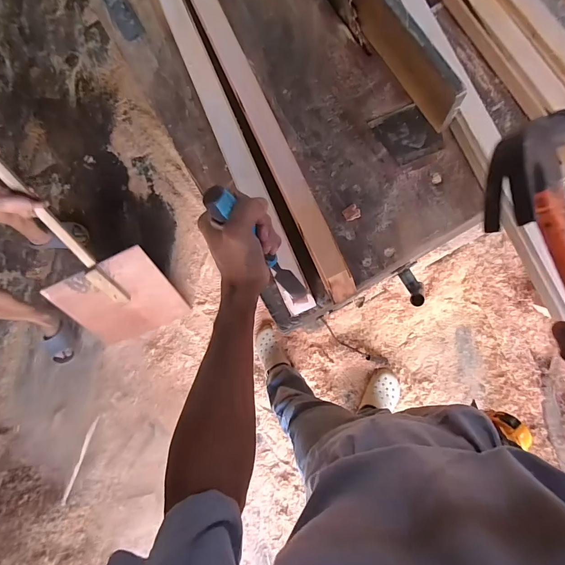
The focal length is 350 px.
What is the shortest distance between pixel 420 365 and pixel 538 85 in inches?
37.02

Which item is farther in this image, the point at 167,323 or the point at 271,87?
the point at 167,323

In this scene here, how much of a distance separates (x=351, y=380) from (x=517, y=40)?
3.447ft

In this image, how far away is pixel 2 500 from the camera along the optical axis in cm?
119.2

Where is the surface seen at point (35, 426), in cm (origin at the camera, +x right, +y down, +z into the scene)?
(-93.4, 54.4, 132.3)

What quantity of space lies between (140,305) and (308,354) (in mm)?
651

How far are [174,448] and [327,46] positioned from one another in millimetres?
677

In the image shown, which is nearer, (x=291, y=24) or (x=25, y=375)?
(x=291, y=24)

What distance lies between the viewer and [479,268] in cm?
119.2

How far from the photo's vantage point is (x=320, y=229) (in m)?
0.55

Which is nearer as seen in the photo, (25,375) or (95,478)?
(95,478)

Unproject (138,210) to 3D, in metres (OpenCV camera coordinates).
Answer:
(-0.597, -0.299, 1.463)

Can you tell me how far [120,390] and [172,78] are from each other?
113.1cm

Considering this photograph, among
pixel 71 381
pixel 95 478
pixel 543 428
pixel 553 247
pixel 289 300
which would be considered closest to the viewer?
pixel 553 247

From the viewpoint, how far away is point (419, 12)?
56.0 cm

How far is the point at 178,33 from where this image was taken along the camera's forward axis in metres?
0.63

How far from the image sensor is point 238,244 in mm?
345

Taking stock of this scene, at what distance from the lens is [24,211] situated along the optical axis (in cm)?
96.7

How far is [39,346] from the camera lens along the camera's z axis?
137.0 centimetres

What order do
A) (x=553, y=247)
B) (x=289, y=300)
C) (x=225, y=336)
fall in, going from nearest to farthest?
(x=553, y=247) → (x=225, y=336) → (x=289, y=300)

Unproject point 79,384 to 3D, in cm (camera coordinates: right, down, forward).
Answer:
(-81.6, 41.0, 140.9)

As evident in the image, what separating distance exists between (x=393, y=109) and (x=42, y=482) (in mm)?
1586

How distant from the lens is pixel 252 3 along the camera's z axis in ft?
2.14
